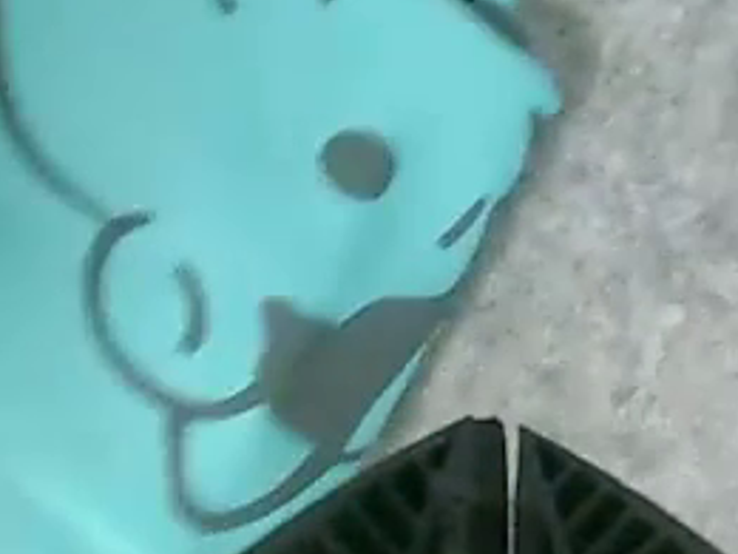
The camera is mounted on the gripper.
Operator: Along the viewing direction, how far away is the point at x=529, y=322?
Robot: 0.191 m
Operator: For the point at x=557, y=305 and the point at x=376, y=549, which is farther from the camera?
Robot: the point at x=557, y=305
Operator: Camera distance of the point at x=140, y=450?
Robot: 0.171 m
